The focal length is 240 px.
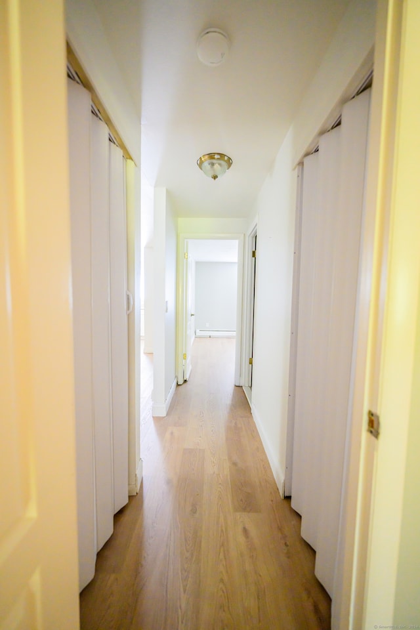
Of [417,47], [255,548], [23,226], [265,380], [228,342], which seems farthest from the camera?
[228,342]

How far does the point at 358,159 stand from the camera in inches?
35.9

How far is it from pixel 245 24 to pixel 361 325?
4.06ft

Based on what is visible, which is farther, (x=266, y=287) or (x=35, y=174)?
(x=266, y=287)

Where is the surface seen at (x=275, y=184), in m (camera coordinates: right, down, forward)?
(0.52, -1.04, 1.94)

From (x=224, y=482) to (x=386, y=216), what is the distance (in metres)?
1.84

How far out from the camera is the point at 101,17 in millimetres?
962

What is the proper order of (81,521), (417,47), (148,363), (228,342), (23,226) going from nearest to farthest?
(23,226) < (417,47) < (81,521) < (148,363) < (228,342)

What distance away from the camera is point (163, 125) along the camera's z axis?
158 centimetres

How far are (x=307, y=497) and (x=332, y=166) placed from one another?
1.59m

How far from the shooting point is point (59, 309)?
1.71 ft

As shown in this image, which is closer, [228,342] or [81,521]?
[81,521]

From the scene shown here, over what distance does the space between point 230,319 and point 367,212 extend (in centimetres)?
713

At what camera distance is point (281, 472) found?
63.9 inches

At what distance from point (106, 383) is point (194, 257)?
5715 mm

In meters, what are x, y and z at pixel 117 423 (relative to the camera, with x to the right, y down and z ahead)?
(-0.51, 0.60, 1.35)

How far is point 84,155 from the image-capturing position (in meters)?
0.95

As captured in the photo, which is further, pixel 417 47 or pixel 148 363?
pixel 148 363

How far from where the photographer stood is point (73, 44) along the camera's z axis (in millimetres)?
805

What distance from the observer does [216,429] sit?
2.43 m

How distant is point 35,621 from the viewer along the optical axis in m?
0.48

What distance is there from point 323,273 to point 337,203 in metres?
0.30

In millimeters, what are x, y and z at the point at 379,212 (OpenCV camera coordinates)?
(411, -247, 590)
